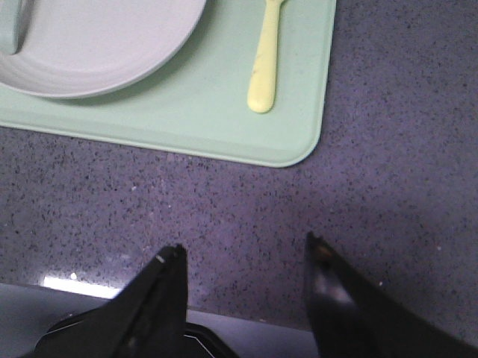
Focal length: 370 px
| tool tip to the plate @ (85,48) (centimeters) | 28.7 |
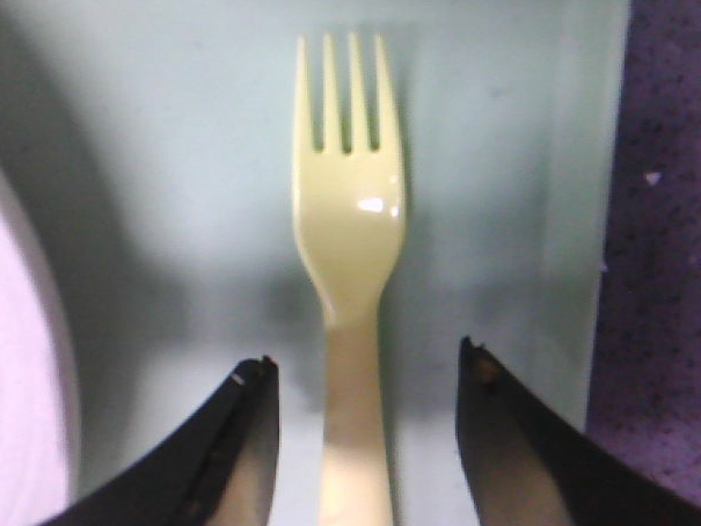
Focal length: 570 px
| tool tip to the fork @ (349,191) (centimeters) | 4.5 |
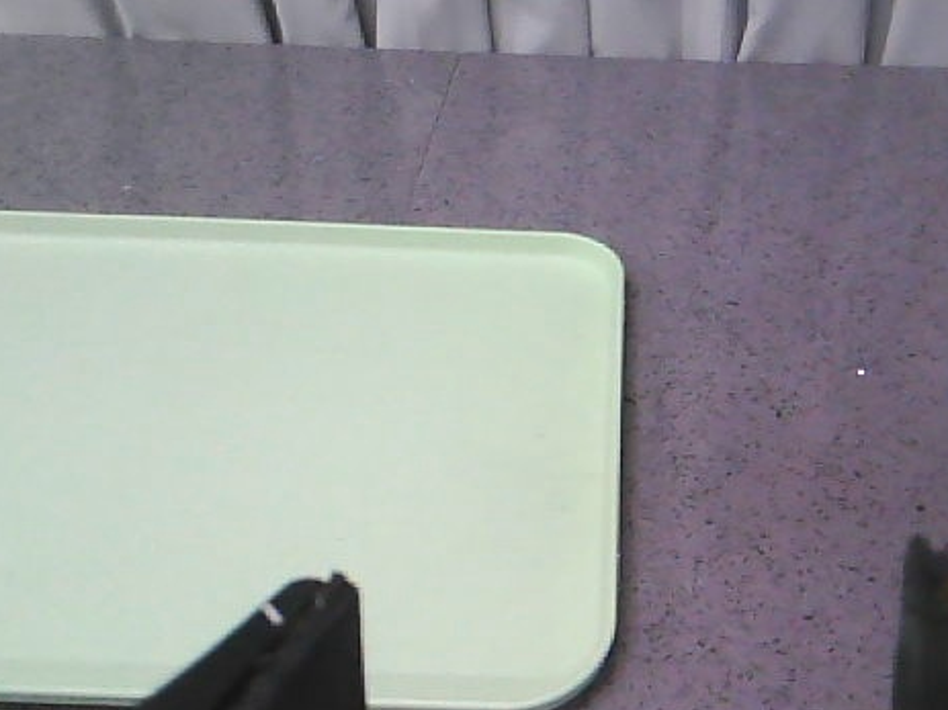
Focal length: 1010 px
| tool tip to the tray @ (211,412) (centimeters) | 34.3 |
